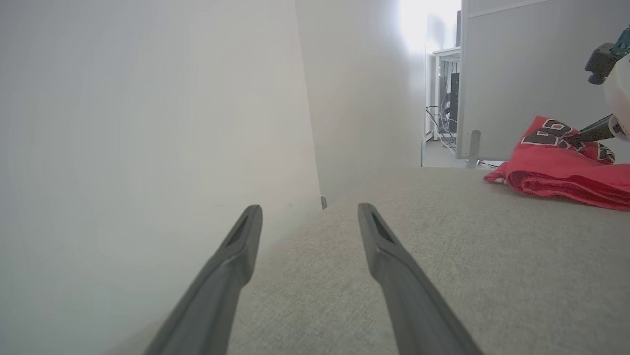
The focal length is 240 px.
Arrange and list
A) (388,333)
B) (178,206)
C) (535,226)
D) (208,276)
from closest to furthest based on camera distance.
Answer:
(208,276) < (388,333) < (535,226) < (178,206)

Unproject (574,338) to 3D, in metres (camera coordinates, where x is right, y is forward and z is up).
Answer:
(0.141, 0.119, -0.091)

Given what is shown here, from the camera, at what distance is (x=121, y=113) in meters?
0.26

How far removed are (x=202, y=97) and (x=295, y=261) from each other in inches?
9.76

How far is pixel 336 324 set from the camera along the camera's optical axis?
0.16m

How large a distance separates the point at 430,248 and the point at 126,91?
35.0 cm

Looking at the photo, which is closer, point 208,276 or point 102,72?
point 208,276

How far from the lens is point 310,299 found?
18.2cm

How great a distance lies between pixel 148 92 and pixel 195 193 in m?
0.14

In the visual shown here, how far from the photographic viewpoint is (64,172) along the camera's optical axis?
0.23 meters

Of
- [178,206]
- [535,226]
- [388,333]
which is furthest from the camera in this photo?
[178,206]

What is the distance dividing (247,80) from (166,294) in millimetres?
325

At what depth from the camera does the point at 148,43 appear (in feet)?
0.88

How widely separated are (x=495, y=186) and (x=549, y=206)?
0.07 meters

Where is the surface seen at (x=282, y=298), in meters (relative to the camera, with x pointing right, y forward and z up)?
(-0.025, 0.188, -0.100)

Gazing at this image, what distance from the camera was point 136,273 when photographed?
11.21 inches

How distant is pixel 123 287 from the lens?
275 millimetres

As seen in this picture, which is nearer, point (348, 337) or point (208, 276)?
point (208, 276)

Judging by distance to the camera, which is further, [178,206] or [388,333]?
[178,206]

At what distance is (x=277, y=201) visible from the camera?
452 mm

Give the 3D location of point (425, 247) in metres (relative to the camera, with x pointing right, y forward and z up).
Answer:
(0.100, 0.217, -0.069)

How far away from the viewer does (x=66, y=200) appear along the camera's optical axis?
23.3 cm

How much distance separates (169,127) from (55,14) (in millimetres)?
144
